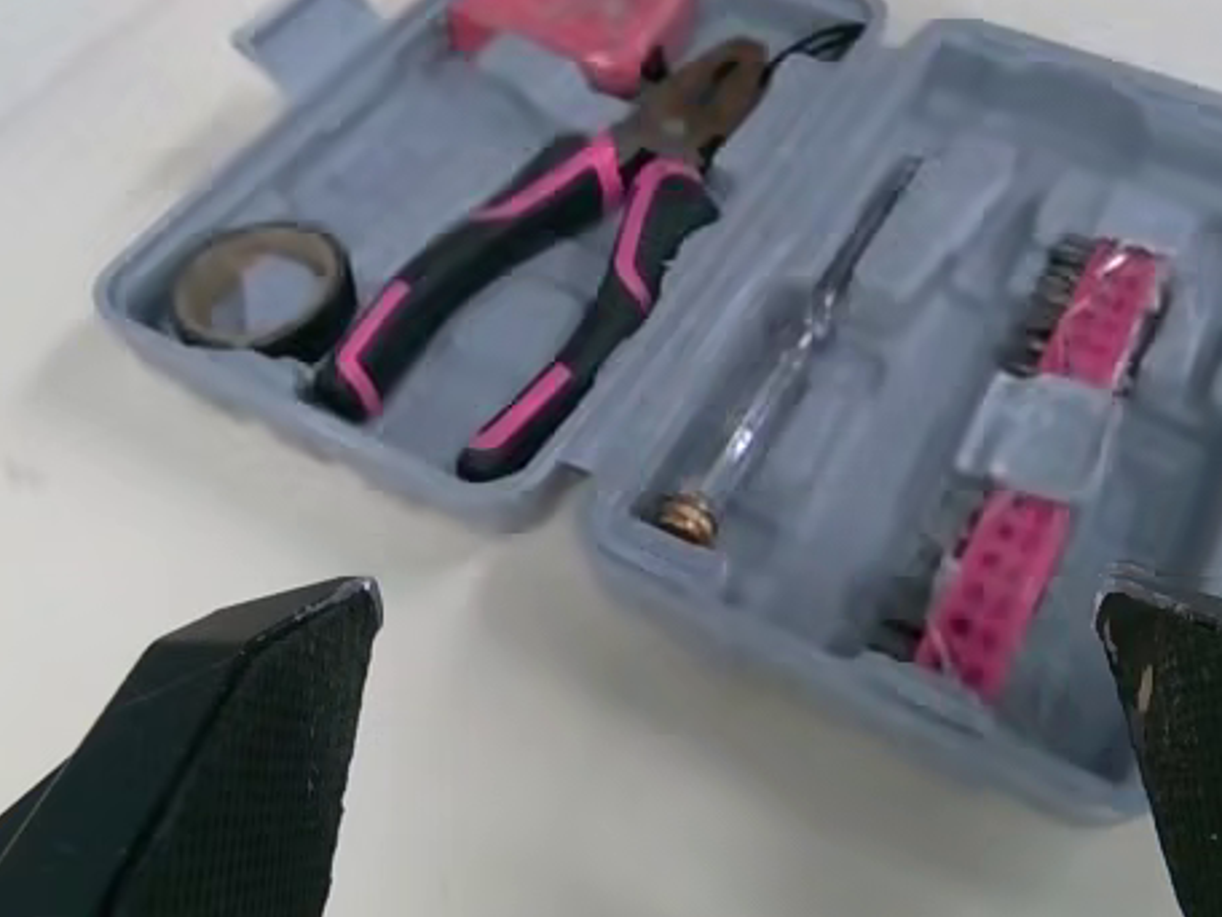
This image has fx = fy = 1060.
**Question:** Wedging a spacer between the tape roll and the pink bit strip, should it be placed just left or right of the pink bit strip in the image?
**Answer:** left

**Question:** Suppose the frame gets spun around a half turn. Would the tape roll then be to the right or left of the pink bit strip?
**Answer:** right

**Question:** A card covers exactly one half of the image, left or right. Which half must it be if the tool case at (1043, 143) is showing?
**Answer:** left

